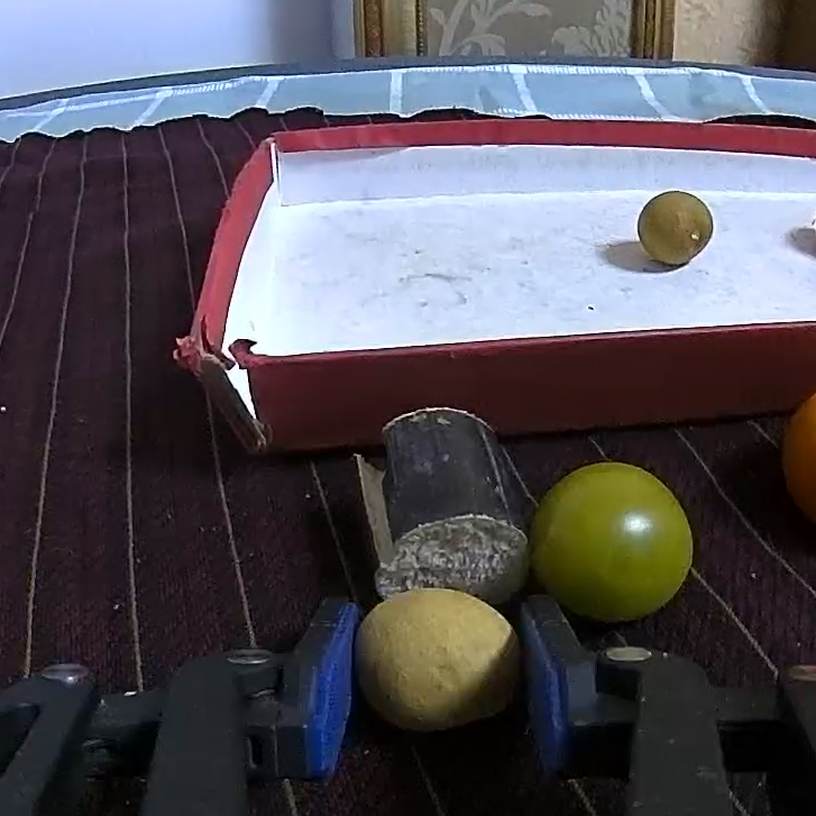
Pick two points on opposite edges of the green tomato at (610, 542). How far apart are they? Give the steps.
Actual size ≈ 3.3 cm
Opposite edges: (554, 486), (667, 599)
Apparent size = √((667 - 554)² + (599 - 486)²) = 160 px
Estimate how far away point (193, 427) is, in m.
0.23
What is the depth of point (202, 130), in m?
0.47
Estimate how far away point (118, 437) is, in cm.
22.9
